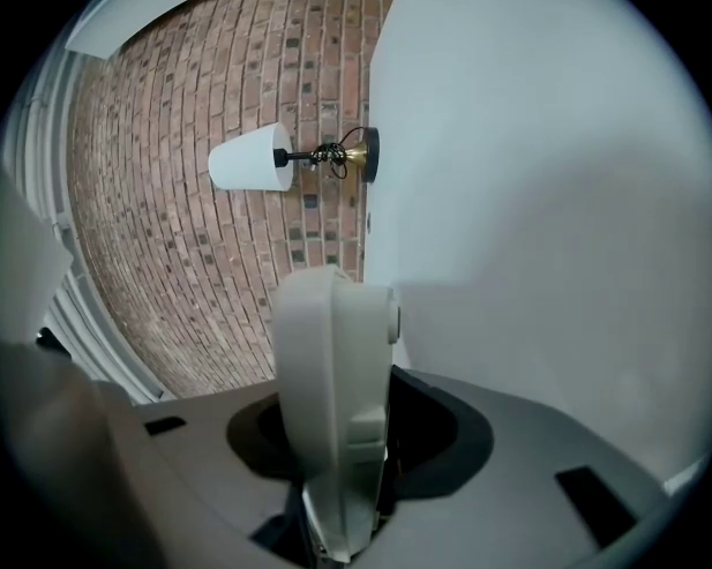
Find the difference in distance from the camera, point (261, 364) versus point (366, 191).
About 33 cm.
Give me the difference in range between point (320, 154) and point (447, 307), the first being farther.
About 19 cm.
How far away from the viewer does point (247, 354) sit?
About 78 cm.
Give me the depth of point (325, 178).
About 46 cm.
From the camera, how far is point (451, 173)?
About 12 cm.
